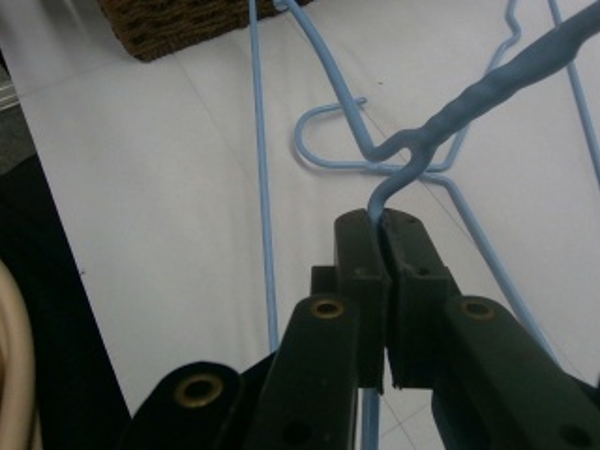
Q: Estimate the real-world distance between the surface at (531, 19) and the surface at (32, 319). Tell me briefly.
A: Looks like 43.2 centimeters.
Q: What depth would a depth sensor at the camera report for the surface at (32, 319)? Tell me briefly.
A: It's about 29.3 centimeters away.
Q: Which is closer to the camera if you compare the surface at (580, 306) and the surface at (120, 92)? Tell me briefly.
A: The closer one is the surface at (580, 306).
